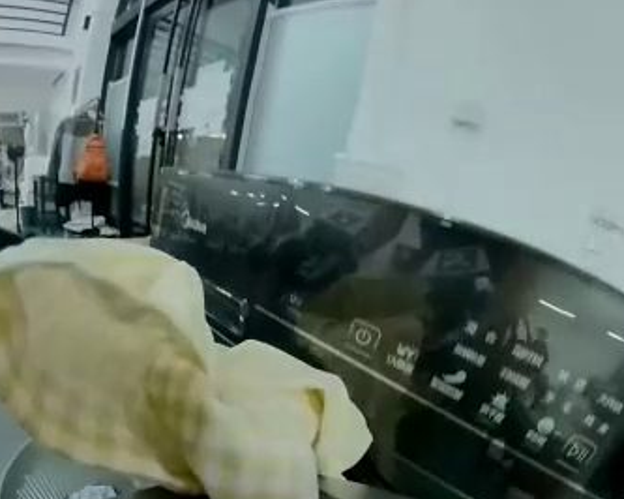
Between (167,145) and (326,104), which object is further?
(167,145)

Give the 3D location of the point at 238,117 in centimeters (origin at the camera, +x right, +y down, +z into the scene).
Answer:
(-40.6, -80.2, 168.1)

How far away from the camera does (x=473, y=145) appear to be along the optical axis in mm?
848

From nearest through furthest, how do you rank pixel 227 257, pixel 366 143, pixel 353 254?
pixel 353 254
pixel 227 257
pixel 366 143

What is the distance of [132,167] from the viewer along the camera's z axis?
2.513 metres

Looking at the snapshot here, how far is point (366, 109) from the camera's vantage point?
1.001 meters

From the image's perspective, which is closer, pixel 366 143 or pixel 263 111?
pixel 366 143

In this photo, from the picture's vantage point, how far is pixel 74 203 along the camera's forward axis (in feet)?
8.982

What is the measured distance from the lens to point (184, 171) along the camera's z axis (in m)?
0.282

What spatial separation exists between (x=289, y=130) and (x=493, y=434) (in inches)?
64.99

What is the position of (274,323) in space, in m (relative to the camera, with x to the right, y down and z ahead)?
(-0.027, 0.054, 0.203)

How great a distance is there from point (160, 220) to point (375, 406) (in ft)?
0.970

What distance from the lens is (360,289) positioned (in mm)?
168

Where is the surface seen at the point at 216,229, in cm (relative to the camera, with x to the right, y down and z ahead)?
(-8.3, -2.0, 24.6)

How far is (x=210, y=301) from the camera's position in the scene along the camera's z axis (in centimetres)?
24.7

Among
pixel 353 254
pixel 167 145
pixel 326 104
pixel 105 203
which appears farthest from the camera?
pixel 105 203

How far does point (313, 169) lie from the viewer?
1512 millimetres

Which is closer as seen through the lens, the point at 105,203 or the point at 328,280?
the point at 328,280

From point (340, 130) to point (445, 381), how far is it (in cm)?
144.1

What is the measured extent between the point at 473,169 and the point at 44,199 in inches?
170.16

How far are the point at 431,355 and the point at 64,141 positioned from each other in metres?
3.547

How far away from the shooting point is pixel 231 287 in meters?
0.232

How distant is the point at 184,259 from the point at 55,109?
4.805 m
